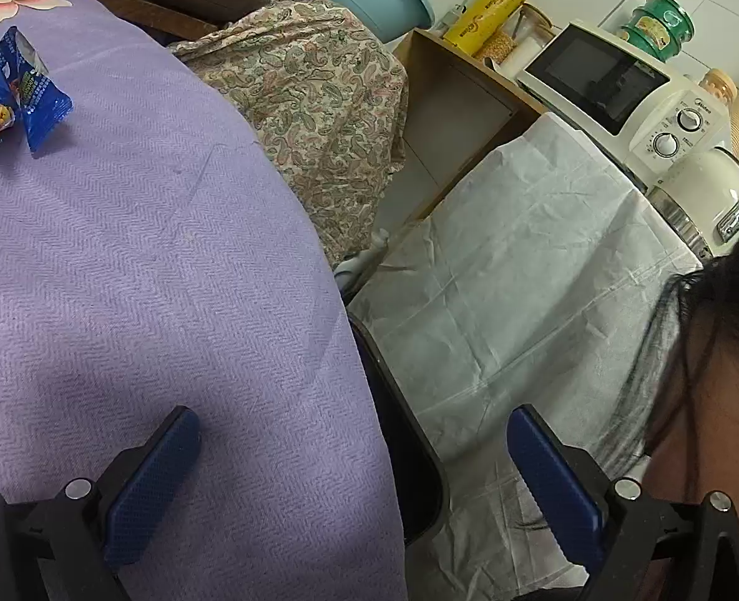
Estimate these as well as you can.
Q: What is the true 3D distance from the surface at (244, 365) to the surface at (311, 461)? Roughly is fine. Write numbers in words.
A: Four centimetres.
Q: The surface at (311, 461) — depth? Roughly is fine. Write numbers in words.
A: Thirteen centimetres.
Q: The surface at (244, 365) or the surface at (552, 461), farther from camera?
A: The surface at (244, 365).
